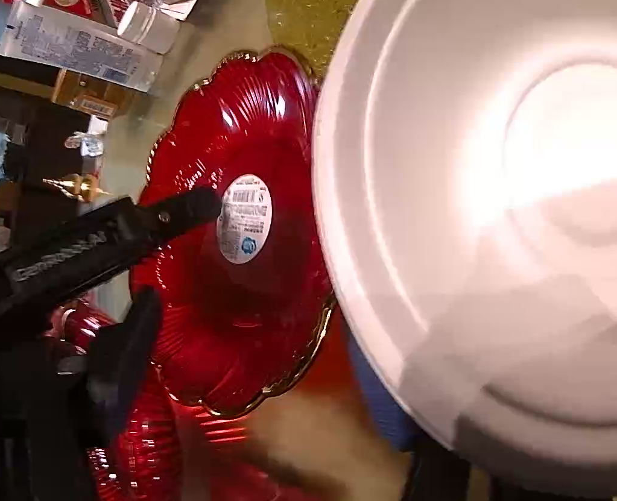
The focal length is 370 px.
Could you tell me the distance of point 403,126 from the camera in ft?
0.292

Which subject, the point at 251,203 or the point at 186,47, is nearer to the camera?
the point at 251,203

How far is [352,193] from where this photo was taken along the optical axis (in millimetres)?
86

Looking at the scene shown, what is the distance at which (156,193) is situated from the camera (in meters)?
0.200

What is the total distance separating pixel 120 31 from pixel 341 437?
35.3cm

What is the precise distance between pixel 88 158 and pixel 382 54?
580 millimetres

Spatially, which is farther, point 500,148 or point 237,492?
point 237,492

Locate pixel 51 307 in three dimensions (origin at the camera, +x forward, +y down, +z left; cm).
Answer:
(9.9, 2.1, 8.1)

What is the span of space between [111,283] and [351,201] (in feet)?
1.191

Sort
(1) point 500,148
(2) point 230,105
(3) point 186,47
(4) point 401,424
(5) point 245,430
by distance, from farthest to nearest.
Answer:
(3) point 186,47 → (5) point 245,430 → (2) point 230,105 → (1) point 500,148 → (4) point 401,424

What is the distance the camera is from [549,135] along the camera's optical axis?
0.085 metres

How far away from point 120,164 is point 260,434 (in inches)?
14.07

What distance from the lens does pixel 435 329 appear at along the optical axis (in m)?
0.075

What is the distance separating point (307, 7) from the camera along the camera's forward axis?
6.93 inches

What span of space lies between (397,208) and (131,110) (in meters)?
0.425

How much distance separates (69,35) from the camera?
0.230 metres

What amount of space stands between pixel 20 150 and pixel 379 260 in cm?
145.7

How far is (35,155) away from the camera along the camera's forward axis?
1.066 m

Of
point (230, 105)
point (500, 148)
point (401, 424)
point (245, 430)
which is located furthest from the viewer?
point (245, 430)

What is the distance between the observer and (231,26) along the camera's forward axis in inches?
10.51

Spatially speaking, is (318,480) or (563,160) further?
(318,480)

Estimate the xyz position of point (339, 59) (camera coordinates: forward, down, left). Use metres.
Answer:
(0.087, -0.048, -0.009)

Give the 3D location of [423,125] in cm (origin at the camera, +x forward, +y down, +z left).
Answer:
(9.0, -3.1, -3.1)
